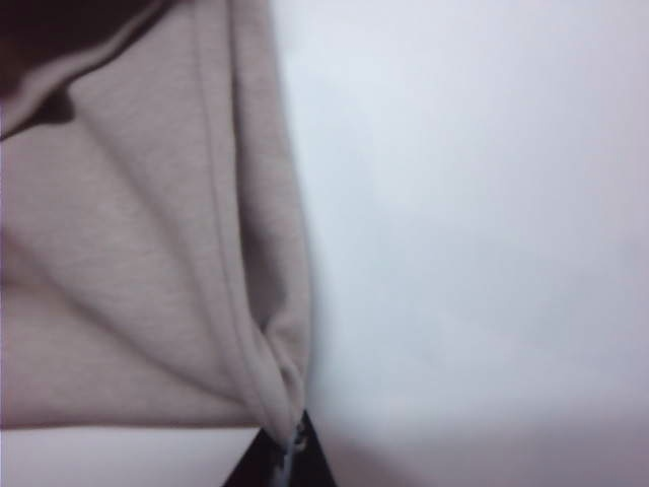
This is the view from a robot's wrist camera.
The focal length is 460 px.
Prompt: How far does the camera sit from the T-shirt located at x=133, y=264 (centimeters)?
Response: 13.8 centimeters

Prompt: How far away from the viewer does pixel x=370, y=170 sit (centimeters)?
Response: 11.3 centimeters

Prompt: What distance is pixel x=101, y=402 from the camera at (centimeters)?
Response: 14.5 centimeters

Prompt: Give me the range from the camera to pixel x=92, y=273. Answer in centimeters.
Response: 14.0 centimeters

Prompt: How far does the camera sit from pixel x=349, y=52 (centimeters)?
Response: 11.3 centimeters

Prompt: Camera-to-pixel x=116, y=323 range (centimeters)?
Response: 13.9 centimeters

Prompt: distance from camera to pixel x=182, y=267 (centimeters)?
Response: 13.4 centimeters

